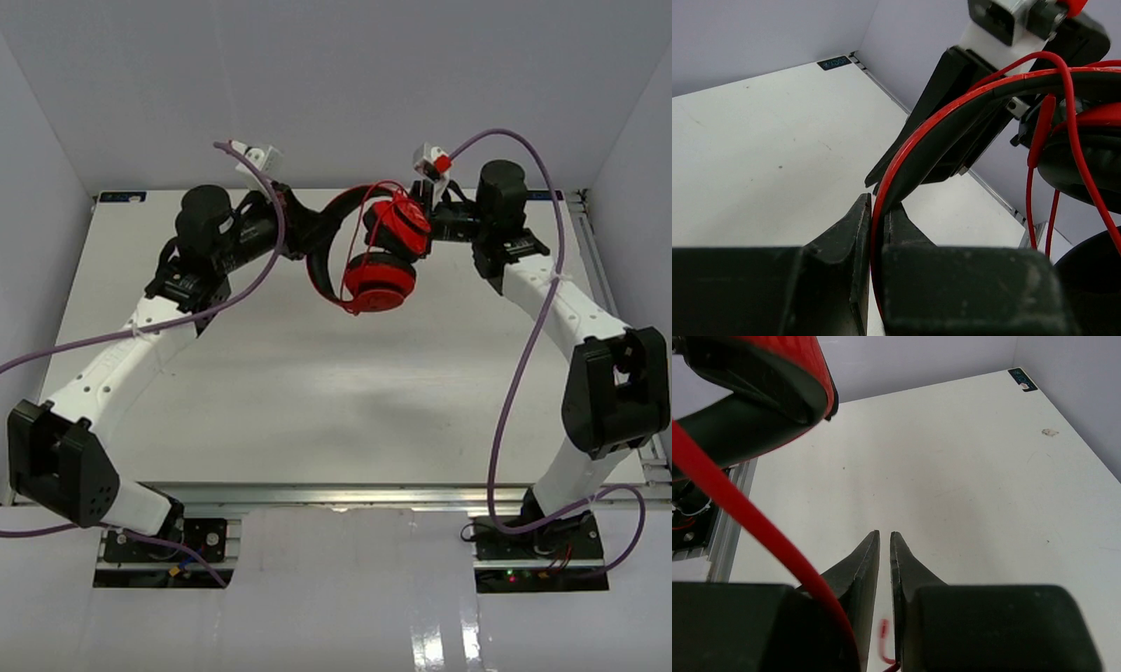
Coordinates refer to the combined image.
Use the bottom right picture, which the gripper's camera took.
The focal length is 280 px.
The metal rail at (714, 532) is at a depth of 20.8 inches.
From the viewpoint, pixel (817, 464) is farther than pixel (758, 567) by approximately 5.3 inches.
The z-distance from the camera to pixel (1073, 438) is 21.7 inches.
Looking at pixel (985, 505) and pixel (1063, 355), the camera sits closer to pixel (985, 505).
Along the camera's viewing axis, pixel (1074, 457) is 20.6 inches out.
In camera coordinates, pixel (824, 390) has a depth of 4.5 inches.
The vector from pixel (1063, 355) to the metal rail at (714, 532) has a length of 31.2 inches.
